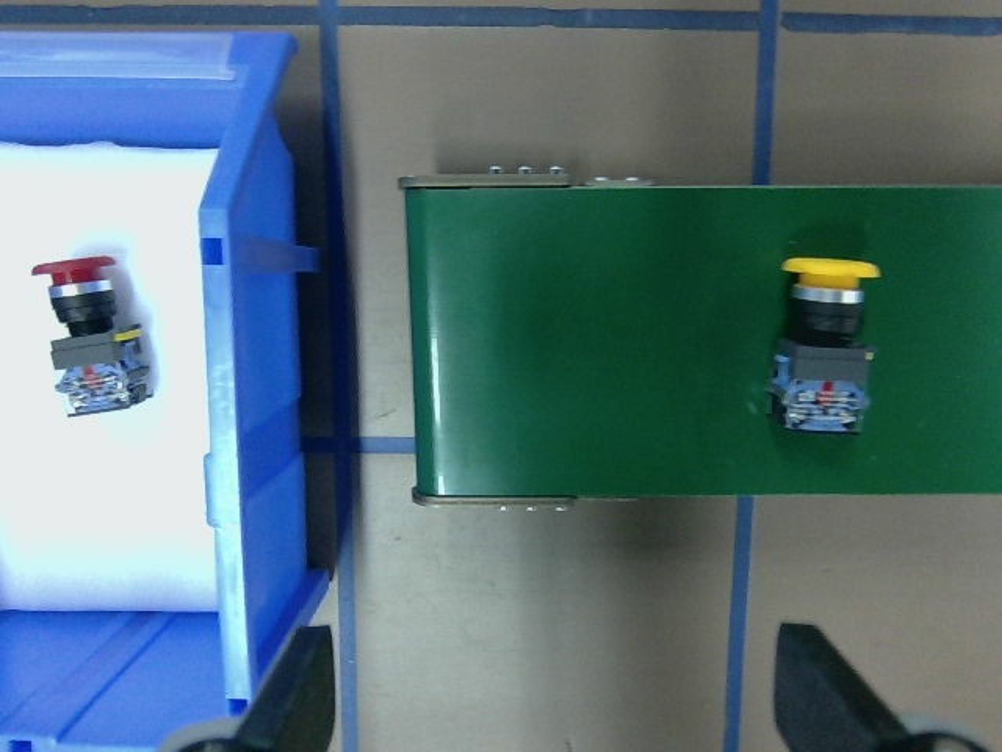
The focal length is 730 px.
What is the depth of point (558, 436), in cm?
35.8
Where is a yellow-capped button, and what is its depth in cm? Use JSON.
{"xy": [819, 273], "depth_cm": 33.2}
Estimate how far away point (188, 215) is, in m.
0.381
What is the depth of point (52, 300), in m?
0.358
